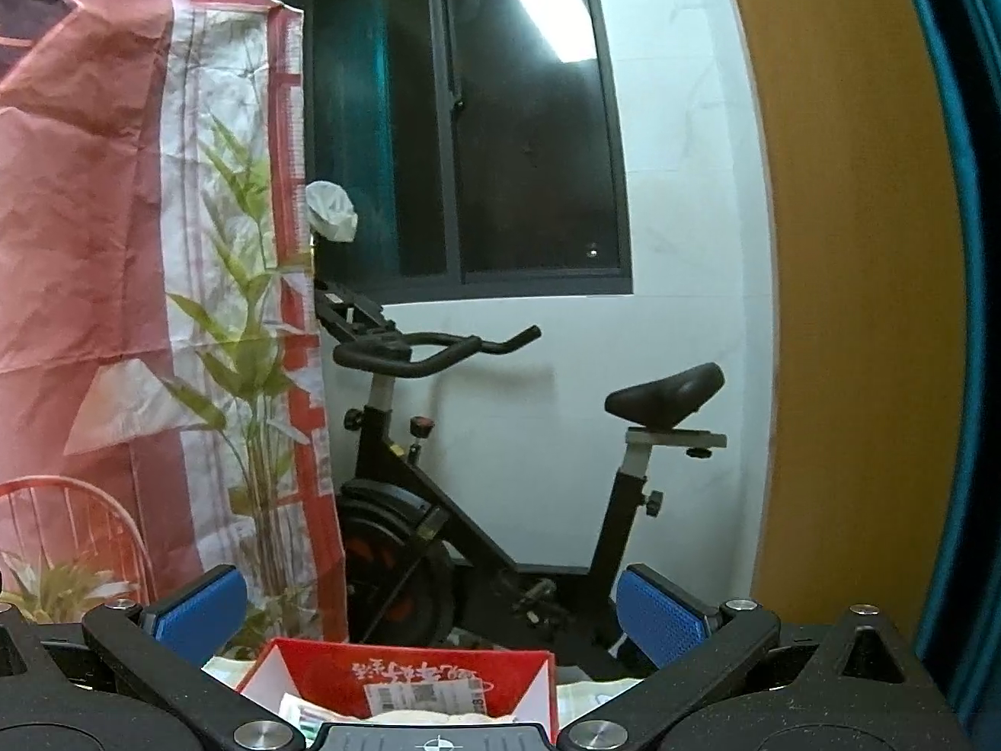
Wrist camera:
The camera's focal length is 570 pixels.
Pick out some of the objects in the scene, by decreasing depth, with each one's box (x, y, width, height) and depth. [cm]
white plastic bag: [305, 181, 53, 61], 158.7 cm
black exercise bike: [315, 280, 412, 399], 132.6 cm
red and white box: [235, 638, 323, 103], 58.2 cm
white plastic bag: [278, 693, 239, 52], 45.3 cm

